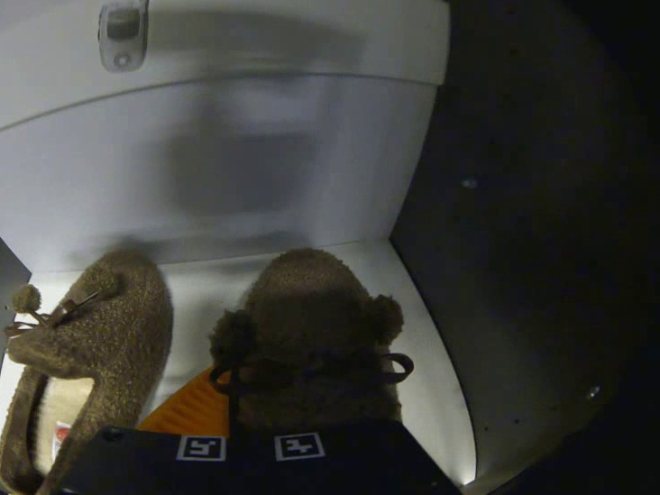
Pixel (209, 270) sits 8.5 inches from the camera.
Relative to the camera, the shoe cabinet @ (206, 169) sits at a depth of 6.2 inches.
The 3D distance between the shoe cabinet @ (206, 169) and pixel (156, 67) comes to 3.0 inches.
The distance from the camera to pixel (382, 279) minus the distance to pixel (99, 343) comes out to 4.8 inches.
